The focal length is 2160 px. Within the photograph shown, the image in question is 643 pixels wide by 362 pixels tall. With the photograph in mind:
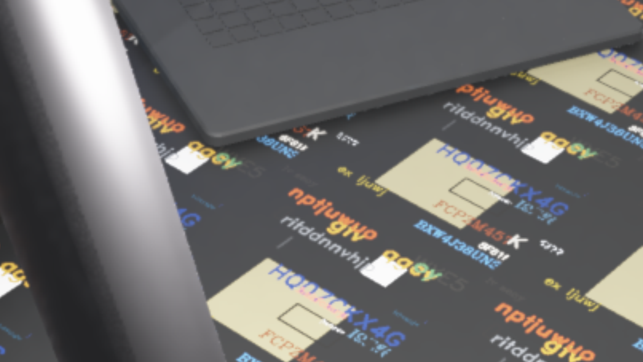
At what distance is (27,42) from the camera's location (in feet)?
2.779

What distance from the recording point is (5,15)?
83.8 cm

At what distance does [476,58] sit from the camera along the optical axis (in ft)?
5.060

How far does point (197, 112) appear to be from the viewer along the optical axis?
4.866 feet
